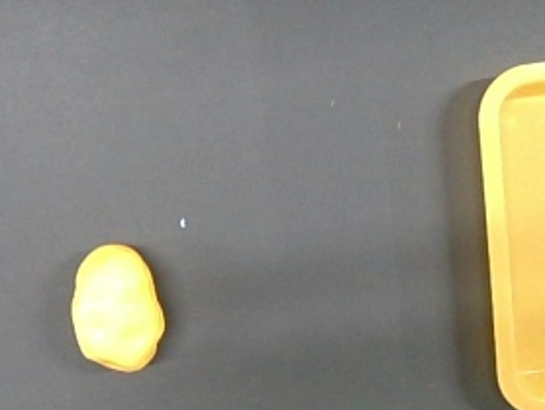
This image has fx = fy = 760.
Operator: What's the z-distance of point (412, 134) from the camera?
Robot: approximately 59.8 cm
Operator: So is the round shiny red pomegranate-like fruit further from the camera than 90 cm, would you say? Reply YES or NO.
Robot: No round shiny red pomegranate-like fruit in view, so I can't say.
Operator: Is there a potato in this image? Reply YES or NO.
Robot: YES
